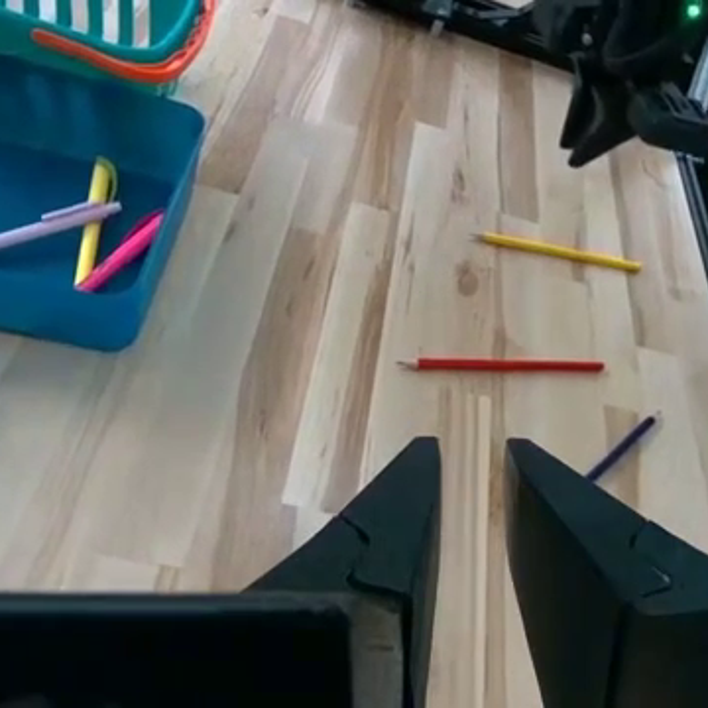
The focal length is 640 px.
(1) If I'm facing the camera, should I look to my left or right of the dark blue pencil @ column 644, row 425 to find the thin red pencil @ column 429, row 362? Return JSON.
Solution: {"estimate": "right"}
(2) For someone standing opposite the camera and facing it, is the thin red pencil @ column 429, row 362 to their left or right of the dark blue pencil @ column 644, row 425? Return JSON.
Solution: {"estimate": "right"}
